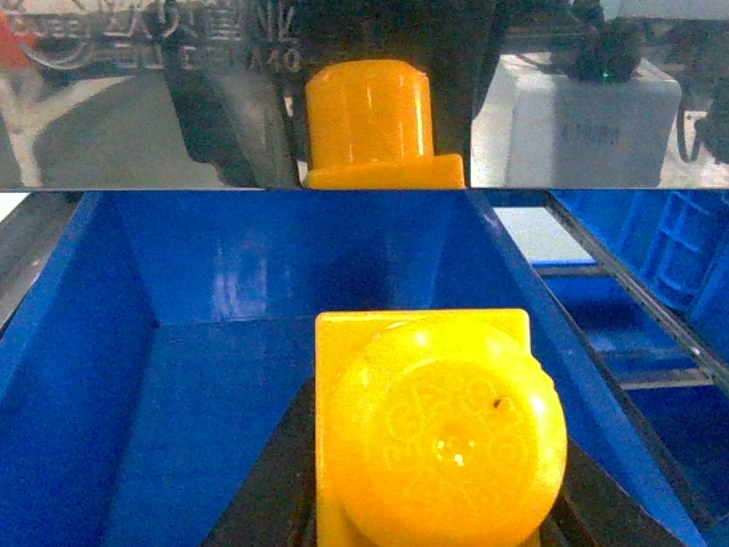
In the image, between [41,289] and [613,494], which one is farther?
[41,289]

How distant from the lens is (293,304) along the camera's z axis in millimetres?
593

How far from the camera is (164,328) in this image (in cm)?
58.4

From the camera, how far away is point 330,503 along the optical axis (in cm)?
6.8

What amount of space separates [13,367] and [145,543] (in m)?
0.184

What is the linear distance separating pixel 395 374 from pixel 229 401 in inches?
18.87

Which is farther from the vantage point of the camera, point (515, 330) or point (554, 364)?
point (554, 364)

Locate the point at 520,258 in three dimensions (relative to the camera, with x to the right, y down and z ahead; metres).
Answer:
(0.121, -0.011, 0.420)

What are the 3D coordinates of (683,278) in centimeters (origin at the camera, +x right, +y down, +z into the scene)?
(38.5, 0.6, 65.6)

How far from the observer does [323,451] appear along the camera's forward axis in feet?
0.225

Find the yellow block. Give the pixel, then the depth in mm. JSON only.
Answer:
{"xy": [438, 442], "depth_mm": 63}

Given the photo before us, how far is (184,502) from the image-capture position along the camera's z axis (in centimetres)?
43.3

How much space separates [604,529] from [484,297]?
395 millimetres

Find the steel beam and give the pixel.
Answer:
[81,96]

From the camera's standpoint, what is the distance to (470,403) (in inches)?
2.53

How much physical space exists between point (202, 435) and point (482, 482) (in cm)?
46.7

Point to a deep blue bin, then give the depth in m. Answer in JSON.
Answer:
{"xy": [185, 387], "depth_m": 0.523}

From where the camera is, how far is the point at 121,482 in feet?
1.452

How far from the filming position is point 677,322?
0.684 m
